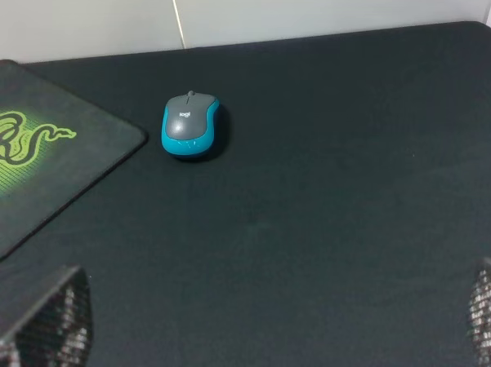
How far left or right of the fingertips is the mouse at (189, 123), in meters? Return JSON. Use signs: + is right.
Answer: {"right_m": -0.065}
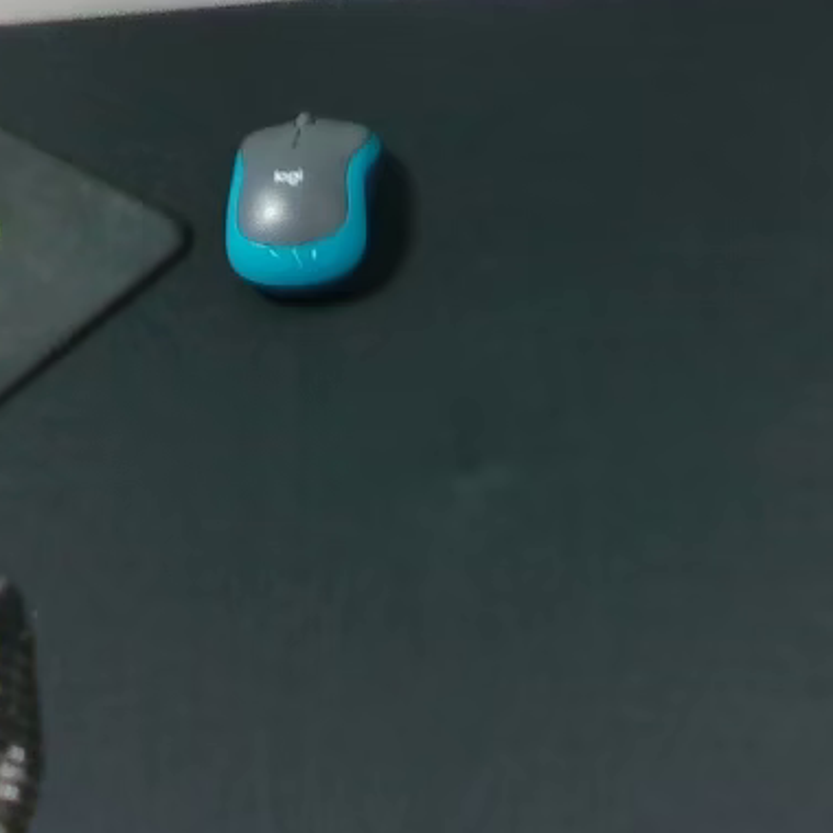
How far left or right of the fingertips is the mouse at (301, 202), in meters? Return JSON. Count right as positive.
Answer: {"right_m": -0.064}
